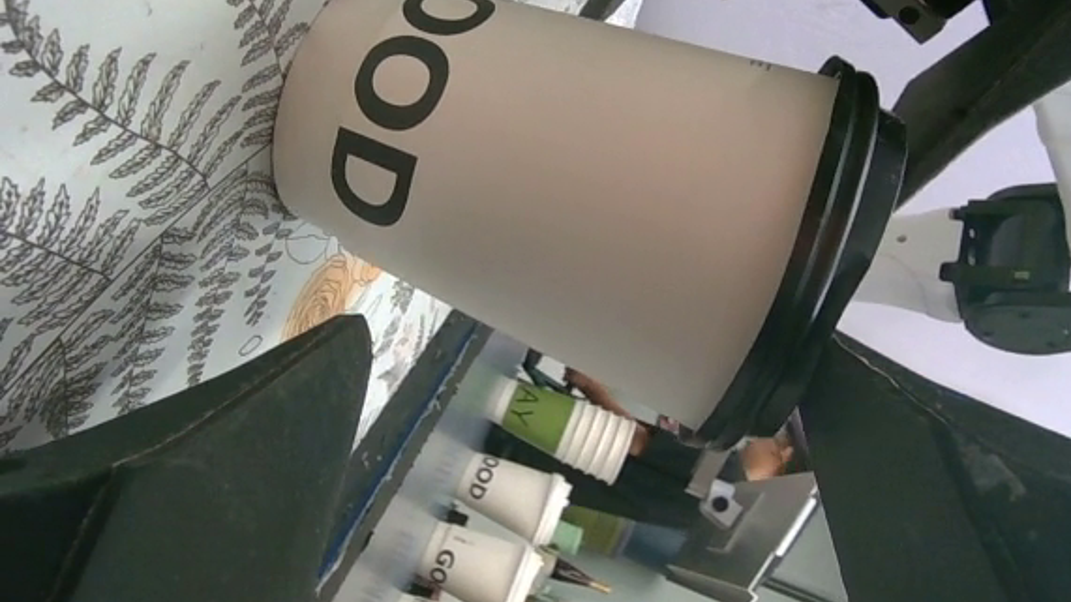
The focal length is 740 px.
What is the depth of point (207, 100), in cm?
12.5
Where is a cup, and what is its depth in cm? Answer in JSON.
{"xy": [522, 497], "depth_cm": 89.6}
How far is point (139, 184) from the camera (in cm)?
11.7
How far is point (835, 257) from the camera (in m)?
0.117
